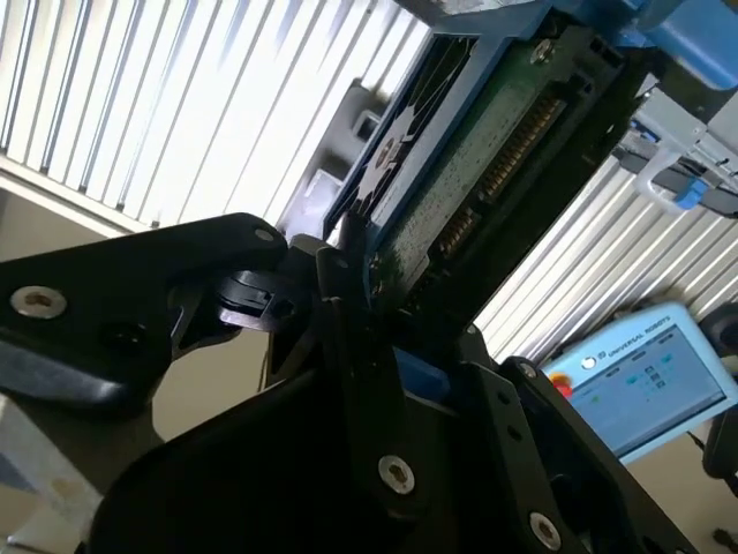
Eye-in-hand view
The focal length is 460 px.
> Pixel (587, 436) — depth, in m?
0.098 metres
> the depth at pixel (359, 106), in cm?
44.2 centimetres
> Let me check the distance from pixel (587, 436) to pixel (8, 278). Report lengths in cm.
11.0 centimetres
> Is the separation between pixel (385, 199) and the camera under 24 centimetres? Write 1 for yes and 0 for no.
1
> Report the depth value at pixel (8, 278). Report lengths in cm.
6.5 centimetres
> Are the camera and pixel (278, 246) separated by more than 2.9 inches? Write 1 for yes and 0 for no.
1
